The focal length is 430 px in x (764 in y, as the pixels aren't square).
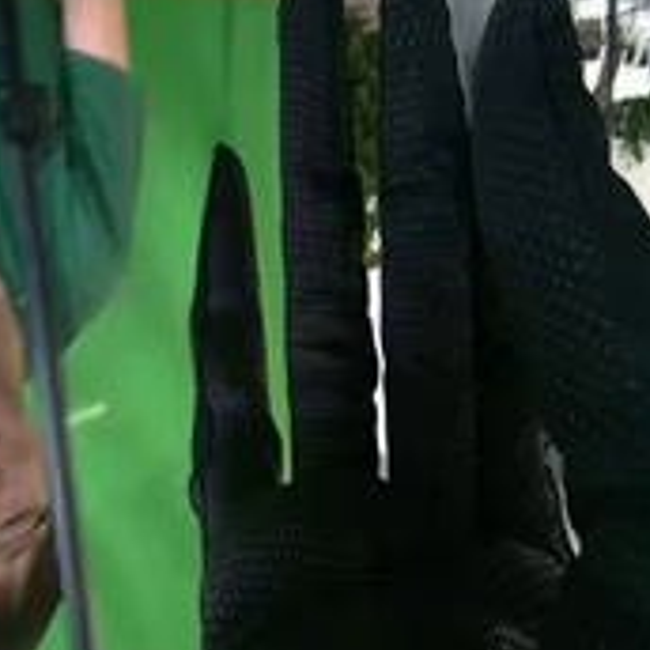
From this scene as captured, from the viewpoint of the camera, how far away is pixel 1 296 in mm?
632

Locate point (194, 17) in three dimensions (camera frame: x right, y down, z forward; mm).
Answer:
(-345, -462, 1148)

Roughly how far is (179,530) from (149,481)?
0.430ft

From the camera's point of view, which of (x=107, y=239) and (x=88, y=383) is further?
(x=88, y=383)

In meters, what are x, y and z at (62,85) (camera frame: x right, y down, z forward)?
(-0.402, -0.209, 0.685)

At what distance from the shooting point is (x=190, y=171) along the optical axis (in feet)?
3.934

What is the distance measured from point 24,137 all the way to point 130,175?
0.447m

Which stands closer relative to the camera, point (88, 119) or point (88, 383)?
point (88, 119)

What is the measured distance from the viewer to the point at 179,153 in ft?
3.853

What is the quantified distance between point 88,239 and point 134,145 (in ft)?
0.376

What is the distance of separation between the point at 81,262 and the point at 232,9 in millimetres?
676

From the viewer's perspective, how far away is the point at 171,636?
52.48 inches

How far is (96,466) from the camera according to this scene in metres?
1.166

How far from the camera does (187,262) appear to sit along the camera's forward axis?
1.229 metres

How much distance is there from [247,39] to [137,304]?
51.8cm

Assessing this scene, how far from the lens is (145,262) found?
45.71 inches

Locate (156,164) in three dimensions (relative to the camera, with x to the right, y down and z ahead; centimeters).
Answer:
(-43.4, -23.6, 114.3)

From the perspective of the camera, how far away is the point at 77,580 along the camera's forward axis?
366mm

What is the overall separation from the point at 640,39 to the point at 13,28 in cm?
303.8

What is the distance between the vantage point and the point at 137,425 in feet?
3.967
